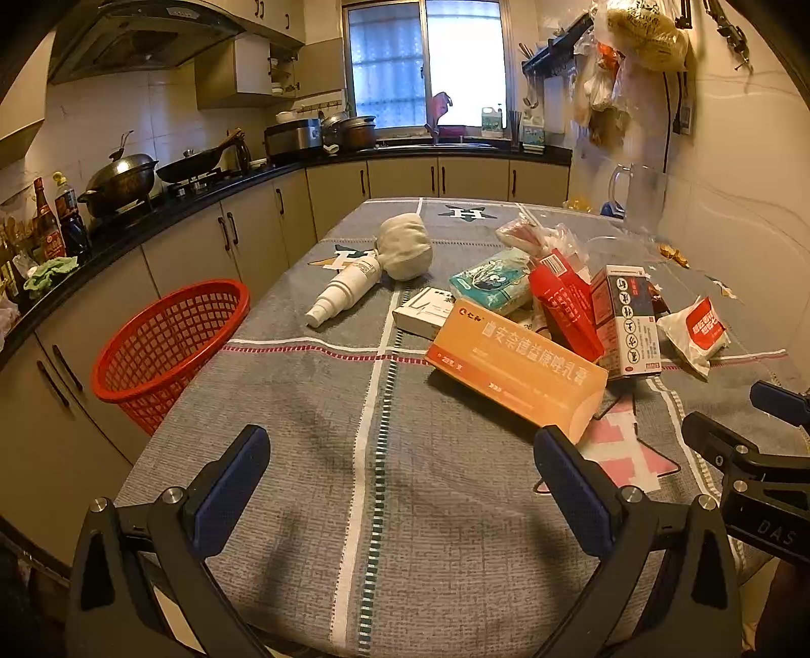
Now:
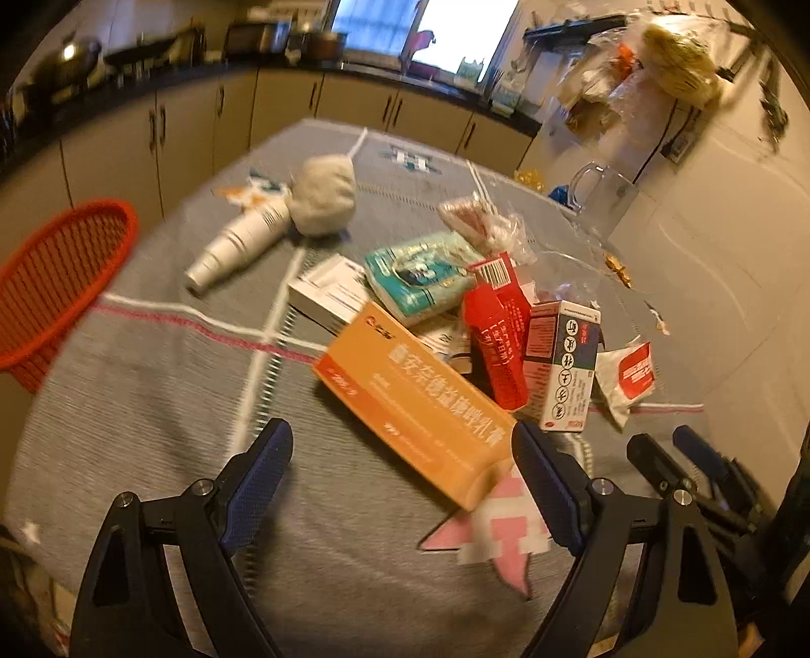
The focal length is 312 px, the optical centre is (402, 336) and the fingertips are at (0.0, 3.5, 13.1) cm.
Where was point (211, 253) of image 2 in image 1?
[325, 297]
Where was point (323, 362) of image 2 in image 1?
[431, 350]
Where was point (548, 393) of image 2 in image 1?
[619, 342]
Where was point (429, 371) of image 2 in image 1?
[515, 336]
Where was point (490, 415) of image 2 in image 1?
[572, 360]
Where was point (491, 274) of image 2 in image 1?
[549, 266]
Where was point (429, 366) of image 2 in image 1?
[514, 333]
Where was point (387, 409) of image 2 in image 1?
[489, 373]
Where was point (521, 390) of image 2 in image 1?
[596, 345]
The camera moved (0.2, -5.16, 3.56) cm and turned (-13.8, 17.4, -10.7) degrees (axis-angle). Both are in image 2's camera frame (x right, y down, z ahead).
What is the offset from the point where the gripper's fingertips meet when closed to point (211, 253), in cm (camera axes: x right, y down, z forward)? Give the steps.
In image 1: (325, 297)
Lens distortion: too large to triangulate
Depth ~ 16.8 cm
Right of the camera ~ -12.3 cm
Down from the camera ~ -5.3 cm
From the fingertips = (right, down, depth) - fingertips = (-12.3, -5.3, 16.8) - (0.0, 3.5, 13.1) = (-12.3, -8.8, 3.7) cm
If I closed now, would that point be between the fingertips? no
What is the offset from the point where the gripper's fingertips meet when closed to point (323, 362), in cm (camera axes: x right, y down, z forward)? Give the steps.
In image 1: (431, 350)
Lens distortion: small
Corrected for the turn = (431, 350) rotated by (13.8, -17.4, 10.7) degrees = (339, 270)
Parallax in y = 270 - 362 = -92 px
Pixels from centre = 270 - 336 = -66 px
Depth = (focal length * move down - pixels from centre * move ahead) / parallax = (312 * (-5.16) - (-66) * 3.56) / (-92) = (-1609.92 - (-234.96)) / (-92) = -1374.96 / (-92) = 14.9 cm
Right of the camera = (x - centre x) * depth / focal length = (323 - 402) * 14.9 / 312 = -3.8 cm
Down from the camera = (y - centre y) * depth / focal length = (362 - 336) * 14.9 / 312 = 1.2 cm
From the fingertips = (right, down, depth) - fingertips = (-3.8, 1.2, 14.9) - (0.0, 3.5, 13.1) = (-3.8, -2.3, 1.8) cm
If I closed now, would that point be between the fingertips? no
